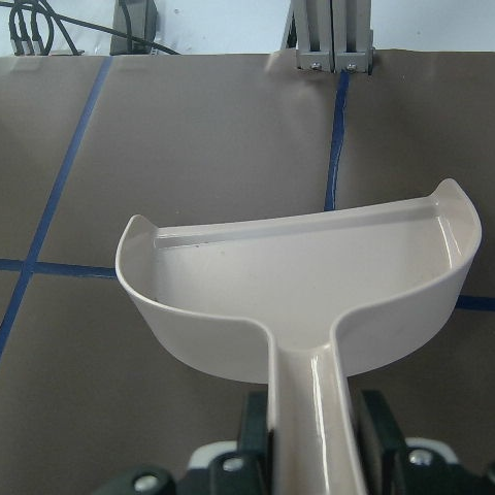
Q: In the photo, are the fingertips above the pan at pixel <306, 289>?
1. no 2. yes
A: 1. no
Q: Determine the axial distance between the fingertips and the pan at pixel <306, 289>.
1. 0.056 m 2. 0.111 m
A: 2. 0.111 m
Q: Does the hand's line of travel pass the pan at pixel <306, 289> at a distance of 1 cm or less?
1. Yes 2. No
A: 2. No
